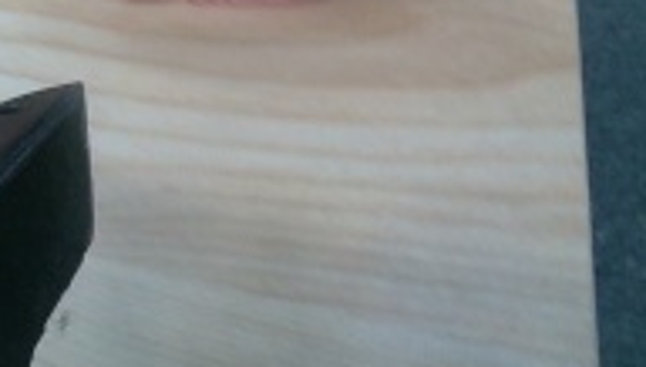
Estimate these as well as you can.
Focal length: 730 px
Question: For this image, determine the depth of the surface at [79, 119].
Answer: 92 mm

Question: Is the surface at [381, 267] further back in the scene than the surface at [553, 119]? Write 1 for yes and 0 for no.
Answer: 0

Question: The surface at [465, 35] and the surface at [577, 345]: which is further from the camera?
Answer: the surface at [465, 35]

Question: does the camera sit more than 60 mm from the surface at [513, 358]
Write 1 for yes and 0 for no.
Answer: 1

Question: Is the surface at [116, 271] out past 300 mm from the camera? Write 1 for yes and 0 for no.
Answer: 0

